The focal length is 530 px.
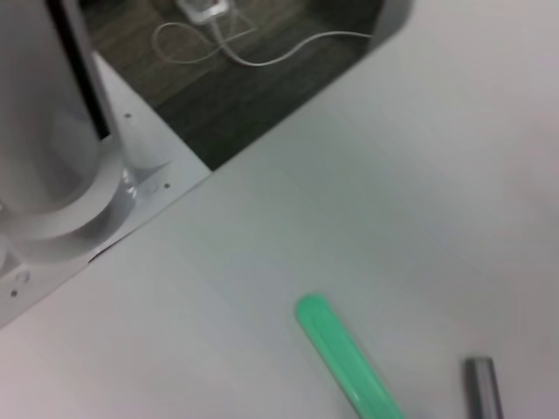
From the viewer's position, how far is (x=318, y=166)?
0.921 feet

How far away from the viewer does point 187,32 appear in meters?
1.203

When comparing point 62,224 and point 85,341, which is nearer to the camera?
point 85,341

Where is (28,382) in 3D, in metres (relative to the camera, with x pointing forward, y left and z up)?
(0.223, 0.107, -0.072)

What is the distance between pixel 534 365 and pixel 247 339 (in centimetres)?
13.6

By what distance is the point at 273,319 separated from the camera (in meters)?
0.246

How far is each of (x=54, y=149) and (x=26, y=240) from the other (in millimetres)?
144

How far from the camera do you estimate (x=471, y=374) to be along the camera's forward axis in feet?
0.791

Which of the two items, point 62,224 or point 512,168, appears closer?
point 512,168

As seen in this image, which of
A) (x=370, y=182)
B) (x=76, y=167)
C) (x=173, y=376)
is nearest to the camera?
(x=173, y=376)

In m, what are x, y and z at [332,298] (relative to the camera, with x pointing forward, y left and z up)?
(0.253, -0.022, -0.042)

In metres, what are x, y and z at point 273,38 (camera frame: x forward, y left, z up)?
(1.227, 0.027, 0.398)

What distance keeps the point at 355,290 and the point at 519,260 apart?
88 mm

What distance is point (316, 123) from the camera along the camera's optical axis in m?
0.291

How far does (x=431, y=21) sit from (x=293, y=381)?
232 mm

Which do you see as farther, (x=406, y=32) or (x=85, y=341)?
(x=406, y=32)

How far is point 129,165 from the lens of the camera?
744 millimetres

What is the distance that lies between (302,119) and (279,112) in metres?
0.877

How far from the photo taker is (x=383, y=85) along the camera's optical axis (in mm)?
307

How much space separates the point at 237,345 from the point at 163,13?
113.2 centimetres

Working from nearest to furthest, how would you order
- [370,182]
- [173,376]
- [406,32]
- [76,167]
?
[173,376] < [370,182] < [406,32] < [76,167]

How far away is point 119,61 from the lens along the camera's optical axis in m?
1.154

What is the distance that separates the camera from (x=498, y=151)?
0.978 ft
